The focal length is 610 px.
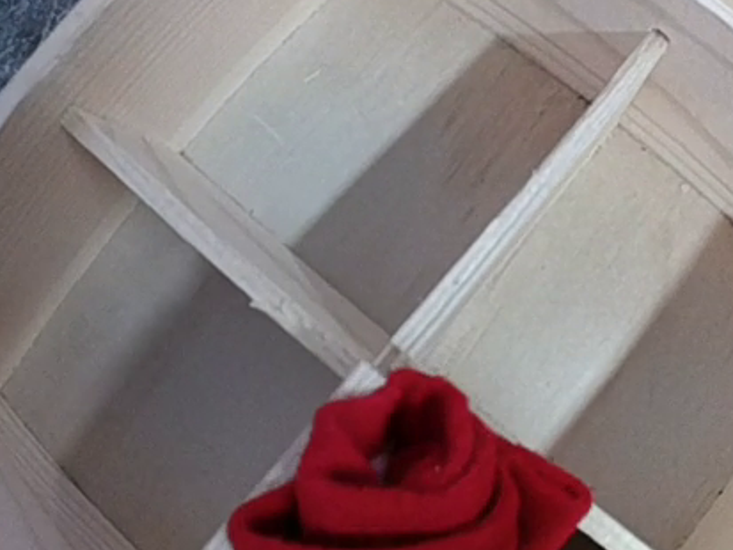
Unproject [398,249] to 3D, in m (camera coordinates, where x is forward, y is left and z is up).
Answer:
(0.129, -0.007, 0.005)

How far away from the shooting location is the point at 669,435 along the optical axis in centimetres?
11.6

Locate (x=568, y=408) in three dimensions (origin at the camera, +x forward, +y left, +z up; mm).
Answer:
(120, -42, -28)

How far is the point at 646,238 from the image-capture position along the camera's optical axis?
124 millimetres

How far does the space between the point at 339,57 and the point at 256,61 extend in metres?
0.020

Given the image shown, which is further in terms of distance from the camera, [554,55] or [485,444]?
[554,55]

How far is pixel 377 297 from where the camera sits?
0.128m

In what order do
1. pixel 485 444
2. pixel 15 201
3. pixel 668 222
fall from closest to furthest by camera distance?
1. pixel 485 444
2. pixel 15 201
3. pixel 668 222

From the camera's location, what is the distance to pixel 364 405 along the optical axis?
7.9cm

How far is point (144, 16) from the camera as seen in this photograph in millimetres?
99

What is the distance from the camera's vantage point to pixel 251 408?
5.00 inches

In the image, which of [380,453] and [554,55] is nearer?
[380,453]

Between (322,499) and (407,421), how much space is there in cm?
1.6

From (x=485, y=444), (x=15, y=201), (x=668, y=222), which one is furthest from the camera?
(x=668, y=222)

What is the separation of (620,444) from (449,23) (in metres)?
0.104

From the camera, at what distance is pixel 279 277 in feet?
0.326

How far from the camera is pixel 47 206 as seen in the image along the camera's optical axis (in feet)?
0.366

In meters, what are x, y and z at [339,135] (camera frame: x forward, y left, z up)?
(0.135, 0.006, 0.031)

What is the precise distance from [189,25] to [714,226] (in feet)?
0.394

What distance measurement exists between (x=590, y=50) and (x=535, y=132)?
0.023 meters

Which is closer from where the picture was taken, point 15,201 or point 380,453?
point 380,453

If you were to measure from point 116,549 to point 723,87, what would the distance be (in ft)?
0.503

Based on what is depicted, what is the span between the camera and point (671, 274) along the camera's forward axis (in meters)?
0.122
